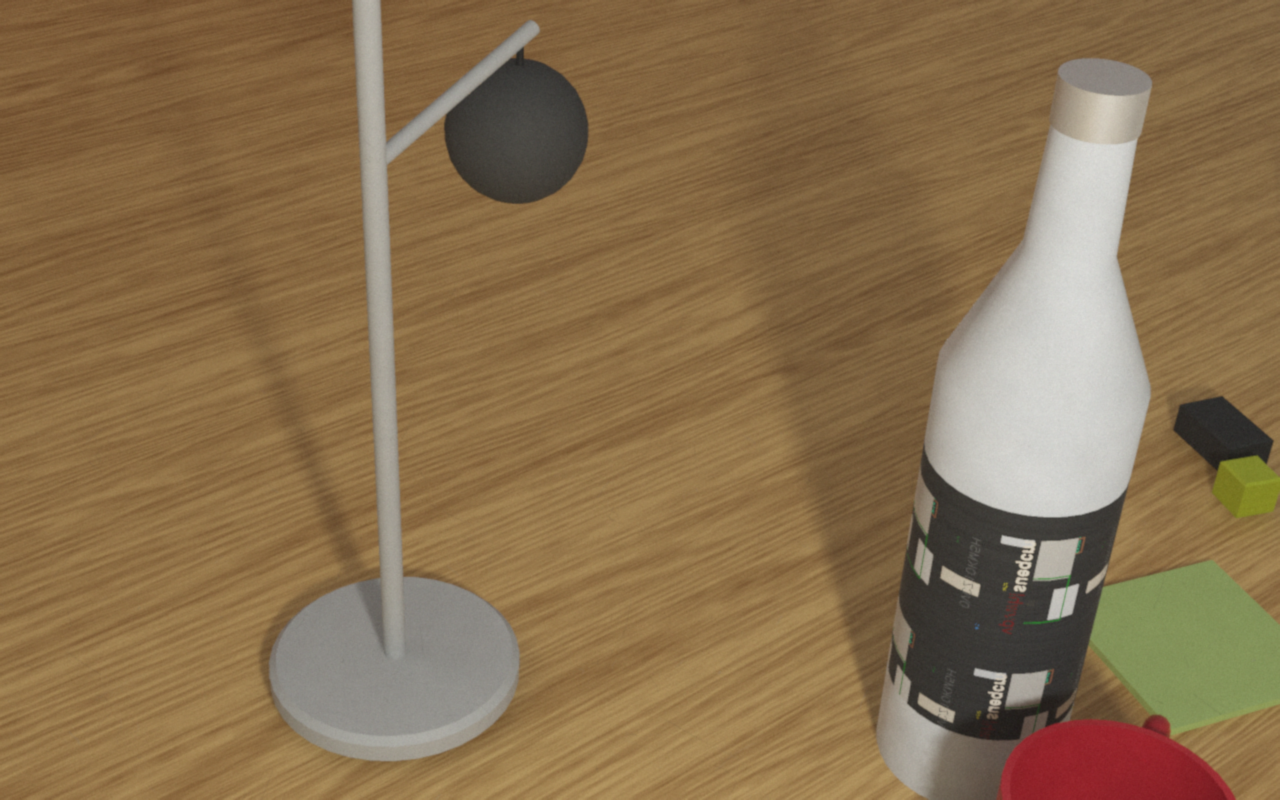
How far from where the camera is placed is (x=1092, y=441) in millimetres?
604

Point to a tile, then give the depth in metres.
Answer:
(1189, 645), 0.788 metres

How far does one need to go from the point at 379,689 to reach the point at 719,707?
0.14 meters

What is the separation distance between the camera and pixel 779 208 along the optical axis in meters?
1.13

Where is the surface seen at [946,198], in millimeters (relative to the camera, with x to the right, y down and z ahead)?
(202, -133, 1153)

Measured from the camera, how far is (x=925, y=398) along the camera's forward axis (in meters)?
0.95

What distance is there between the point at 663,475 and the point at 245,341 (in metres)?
0.26

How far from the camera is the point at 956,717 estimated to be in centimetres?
68.0

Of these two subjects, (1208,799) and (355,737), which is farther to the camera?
(355,737)

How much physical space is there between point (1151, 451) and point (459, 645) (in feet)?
1.29

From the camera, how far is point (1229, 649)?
78.7 cm

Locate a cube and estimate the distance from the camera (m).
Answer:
(1246,486), 0.863 m

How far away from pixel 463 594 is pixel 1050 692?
0.26 meters

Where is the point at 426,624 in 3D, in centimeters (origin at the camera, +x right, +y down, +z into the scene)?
(-9.3, 9.8, 76.2)

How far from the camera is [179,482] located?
2.824ft

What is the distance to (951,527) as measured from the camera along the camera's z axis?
64.0 cm

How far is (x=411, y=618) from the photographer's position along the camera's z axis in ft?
2.51

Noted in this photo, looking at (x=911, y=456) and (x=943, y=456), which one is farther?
(x=911, y=456)

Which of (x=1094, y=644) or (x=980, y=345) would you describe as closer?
(x=980, y=345)
